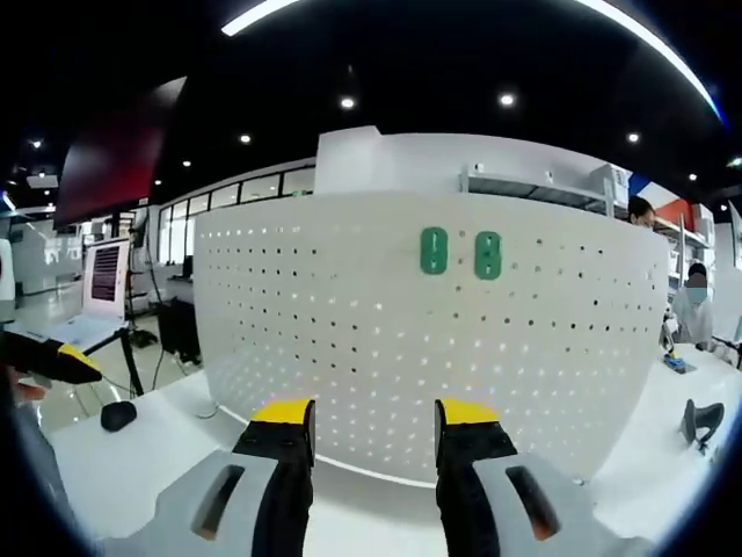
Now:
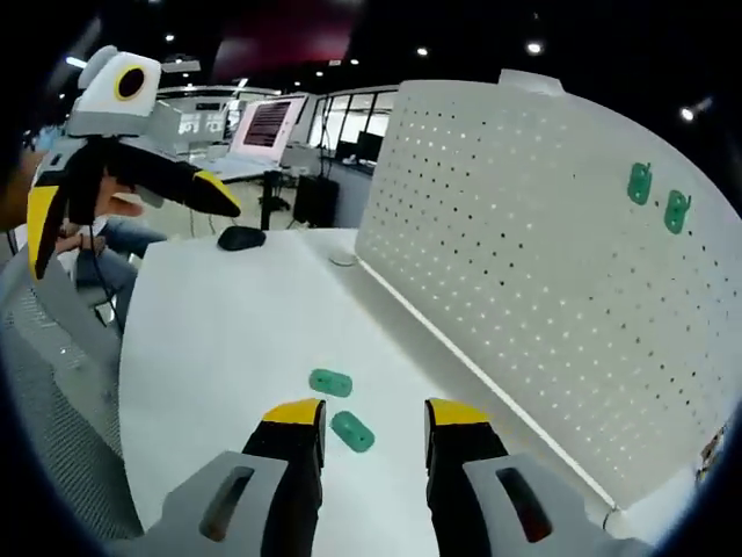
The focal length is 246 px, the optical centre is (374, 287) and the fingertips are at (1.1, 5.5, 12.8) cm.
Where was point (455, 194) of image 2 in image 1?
[279, 303]
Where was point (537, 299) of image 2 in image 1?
[396, 370]
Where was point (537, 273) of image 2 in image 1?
[383, 347]
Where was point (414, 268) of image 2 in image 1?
[270, 384]
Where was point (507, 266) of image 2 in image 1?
[351, 352]
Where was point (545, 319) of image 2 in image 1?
[415, 383]
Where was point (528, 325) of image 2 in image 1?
[400, 396]
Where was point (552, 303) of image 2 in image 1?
[414, 367]
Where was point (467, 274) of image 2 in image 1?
[319, 373]
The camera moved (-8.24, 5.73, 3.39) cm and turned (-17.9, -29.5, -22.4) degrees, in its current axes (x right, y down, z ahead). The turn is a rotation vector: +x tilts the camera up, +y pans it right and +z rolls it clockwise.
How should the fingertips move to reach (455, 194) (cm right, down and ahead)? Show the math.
Same point in image 1: (279, 303)
Lens distortion: too large to triangulate
Depth by eye ≈ 29.9 cm
Right of the camera ≈ 10.7 cm
Down from the camera ≈ -12.4 cm
Offset = (right, down, depth) − fingertips = (10.7, -12.4, 29.9) − (1.1, 5.5, 12.8) = (9.6, -17.9, 17.1) cm
If I closed now, would that point be between the fingertips? no
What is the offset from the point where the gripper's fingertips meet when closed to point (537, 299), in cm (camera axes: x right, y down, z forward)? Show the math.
Same point in image 1: (396, 370)
Lens distortion: too large to triangulate
Depth by eye ≈ 23.4 cm
Right of the camera ≈ 18.4 cm
Down from the camera ≈ 1.4 cm
Offset = (right, down, depth) − fingertips = (18.4, 1.4, 23.4) − (1.1, 5.5, 12.8) = (17.3, -4.1, 10.6) cm
If I closed now, would that point be between the fingertips? no
